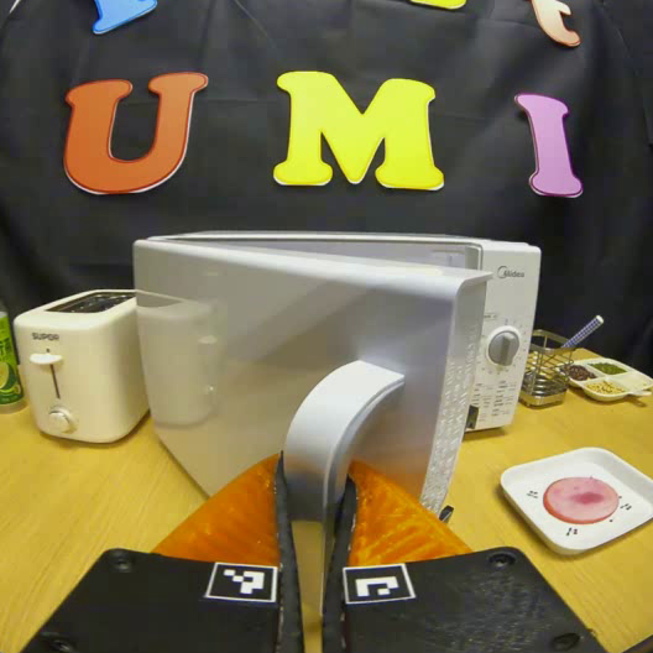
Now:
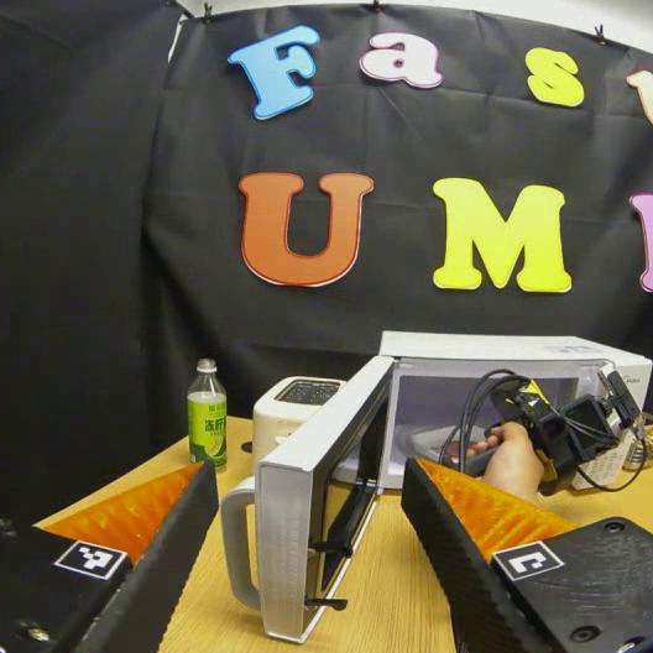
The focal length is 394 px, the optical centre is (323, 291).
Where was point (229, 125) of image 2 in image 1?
[67, 44]
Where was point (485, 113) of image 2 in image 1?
[346, 11]
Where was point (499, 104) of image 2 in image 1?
[363, 4]
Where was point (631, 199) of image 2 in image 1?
[516, 98]
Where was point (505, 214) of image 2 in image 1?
[361, 106]
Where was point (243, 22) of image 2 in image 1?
out of view
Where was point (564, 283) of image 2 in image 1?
[434, 180]
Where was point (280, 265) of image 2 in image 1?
[102, 172]
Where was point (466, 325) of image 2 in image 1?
[312, 225]
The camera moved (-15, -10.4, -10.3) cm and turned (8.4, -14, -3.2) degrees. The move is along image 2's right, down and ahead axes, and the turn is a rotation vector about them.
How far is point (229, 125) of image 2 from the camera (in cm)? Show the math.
Same point in image 1: (67, 44)
Lens distortion: too large to triangulate
Depth ≈ 91.9 cm
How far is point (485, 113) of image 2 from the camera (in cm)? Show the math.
Same point in image 1: (346, 11)
Lens distortion: too large to triangulate
Depth ≈ 86.4 cm
